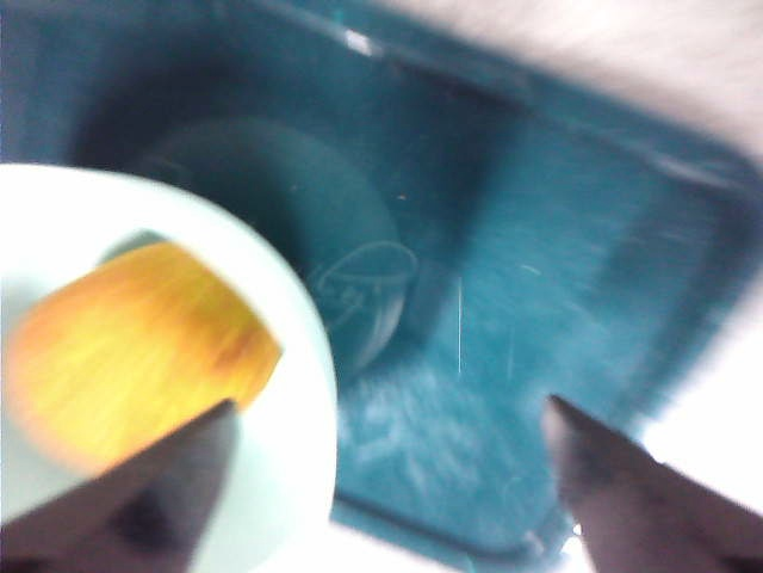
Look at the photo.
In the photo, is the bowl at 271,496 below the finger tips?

Yes.

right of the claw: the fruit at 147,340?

No

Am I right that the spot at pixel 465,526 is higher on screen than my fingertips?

No.

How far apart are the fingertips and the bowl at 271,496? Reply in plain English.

About 2 inches.

